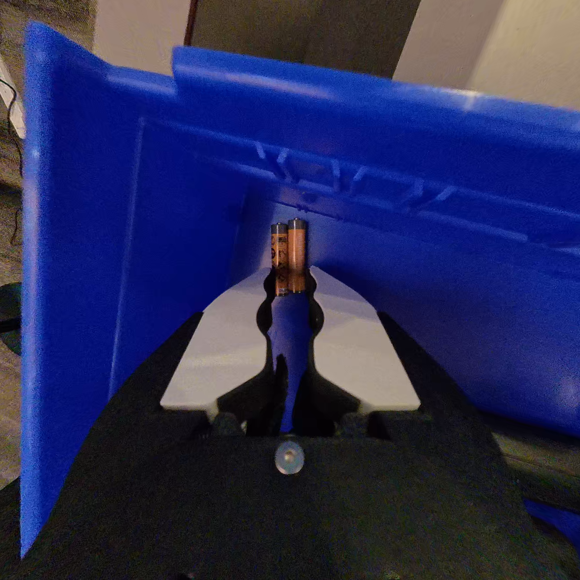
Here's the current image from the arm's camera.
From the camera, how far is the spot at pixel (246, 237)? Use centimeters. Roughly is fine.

Roughly 16 centimeters from the viewpoint.

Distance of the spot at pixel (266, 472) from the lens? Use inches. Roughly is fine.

Depth: 2 inches.

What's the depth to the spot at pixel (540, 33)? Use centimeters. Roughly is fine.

Roughly 11 centimeters.

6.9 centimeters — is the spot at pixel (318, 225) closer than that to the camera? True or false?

false

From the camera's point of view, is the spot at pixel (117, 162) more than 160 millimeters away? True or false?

false

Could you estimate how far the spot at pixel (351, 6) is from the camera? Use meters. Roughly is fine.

About 0.12 meters.

